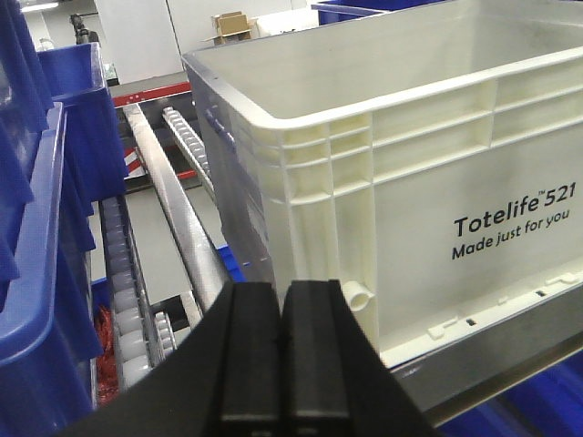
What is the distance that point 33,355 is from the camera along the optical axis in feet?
0.721

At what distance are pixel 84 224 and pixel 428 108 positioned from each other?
434 millimetres

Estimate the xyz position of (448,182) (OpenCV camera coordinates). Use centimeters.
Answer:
(11.5, -1.1, 30.7)

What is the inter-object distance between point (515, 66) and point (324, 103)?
0.274 metres

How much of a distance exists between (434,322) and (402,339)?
3.2cm

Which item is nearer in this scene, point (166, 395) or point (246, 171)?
point (166, 395)

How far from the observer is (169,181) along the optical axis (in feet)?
2.152

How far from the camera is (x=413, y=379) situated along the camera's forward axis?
1.180 ft

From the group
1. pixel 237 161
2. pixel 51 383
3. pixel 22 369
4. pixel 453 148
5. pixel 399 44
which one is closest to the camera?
pixel 22 369

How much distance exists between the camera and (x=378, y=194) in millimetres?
287

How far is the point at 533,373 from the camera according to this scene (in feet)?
1.378

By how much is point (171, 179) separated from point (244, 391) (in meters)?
0.606

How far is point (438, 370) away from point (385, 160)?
19.7cm

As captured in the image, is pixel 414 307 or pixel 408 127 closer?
pixel 408 127

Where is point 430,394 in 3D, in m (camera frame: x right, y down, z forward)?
(0.125, 0.161, 0.373)

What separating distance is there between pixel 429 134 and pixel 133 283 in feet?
1.242

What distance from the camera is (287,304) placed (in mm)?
105

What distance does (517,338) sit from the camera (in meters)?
0.390

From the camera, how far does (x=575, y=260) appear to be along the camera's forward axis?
1.334 feet

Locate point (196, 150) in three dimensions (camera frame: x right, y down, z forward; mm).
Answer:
(-154, -89, 847)

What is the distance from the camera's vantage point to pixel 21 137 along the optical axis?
0.387 m

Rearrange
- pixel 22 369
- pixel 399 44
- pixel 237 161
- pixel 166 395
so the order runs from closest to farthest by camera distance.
pixel 166 395 → pixel 22 369 → pixel 237 161 → pixel 399 44

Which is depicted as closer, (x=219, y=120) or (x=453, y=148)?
(x=453, y=148)
